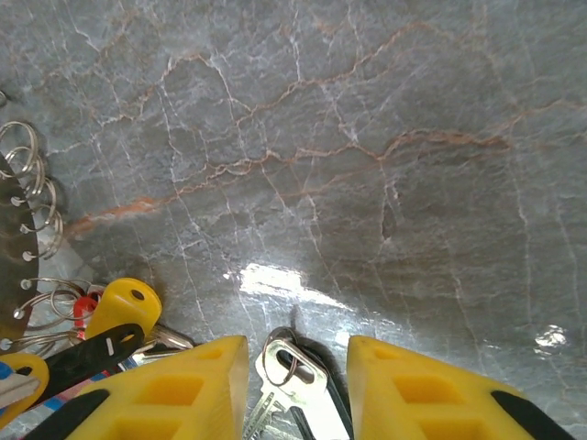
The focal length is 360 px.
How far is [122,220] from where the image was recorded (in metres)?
0.136

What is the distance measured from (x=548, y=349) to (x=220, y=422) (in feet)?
0.277

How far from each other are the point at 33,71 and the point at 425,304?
0.535 feet

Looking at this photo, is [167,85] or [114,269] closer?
[167,85]

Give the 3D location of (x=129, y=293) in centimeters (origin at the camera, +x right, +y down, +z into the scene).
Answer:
(-6.3, 2.9, 13.4)

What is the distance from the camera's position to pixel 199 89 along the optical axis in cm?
11.2

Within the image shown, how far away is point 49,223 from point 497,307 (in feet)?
0.559

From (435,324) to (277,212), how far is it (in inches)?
2.23

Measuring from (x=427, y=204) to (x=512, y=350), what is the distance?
0.150ft

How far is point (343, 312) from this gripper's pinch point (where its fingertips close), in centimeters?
2.4

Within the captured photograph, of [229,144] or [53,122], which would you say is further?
[53,122]

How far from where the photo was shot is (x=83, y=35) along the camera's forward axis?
12.4 centimetres

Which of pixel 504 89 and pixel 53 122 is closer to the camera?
pixel 504 89

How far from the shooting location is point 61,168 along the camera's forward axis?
0.142 metres

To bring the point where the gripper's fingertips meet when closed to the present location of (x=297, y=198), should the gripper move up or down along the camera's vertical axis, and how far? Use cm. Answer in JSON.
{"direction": "up", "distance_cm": 4.1}

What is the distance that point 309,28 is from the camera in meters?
0.097

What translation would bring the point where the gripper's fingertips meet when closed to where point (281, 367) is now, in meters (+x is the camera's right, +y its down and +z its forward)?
(-0.006, 0.015, 0.026)

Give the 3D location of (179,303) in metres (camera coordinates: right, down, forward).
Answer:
(-0.045, 0.033, 0.135)

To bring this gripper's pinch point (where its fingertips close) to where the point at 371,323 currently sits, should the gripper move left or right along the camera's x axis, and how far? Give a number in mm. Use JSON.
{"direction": "right", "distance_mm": 22}

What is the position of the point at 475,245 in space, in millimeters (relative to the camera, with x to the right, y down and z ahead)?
(47, 7, 94)

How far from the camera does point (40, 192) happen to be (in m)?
0.149

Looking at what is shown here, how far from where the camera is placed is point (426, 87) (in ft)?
0.294

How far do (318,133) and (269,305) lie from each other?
0.194 feet

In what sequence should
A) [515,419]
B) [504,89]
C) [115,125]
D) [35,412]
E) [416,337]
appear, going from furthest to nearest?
[35,412] → [115,125] → [416,337] → [504,89] → [515,419]

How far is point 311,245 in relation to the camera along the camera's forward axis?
110mm

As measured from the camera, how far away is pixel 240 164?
113 mm

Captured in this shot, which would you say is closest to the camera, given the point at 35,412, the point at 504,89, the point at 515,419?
the point at 515,419
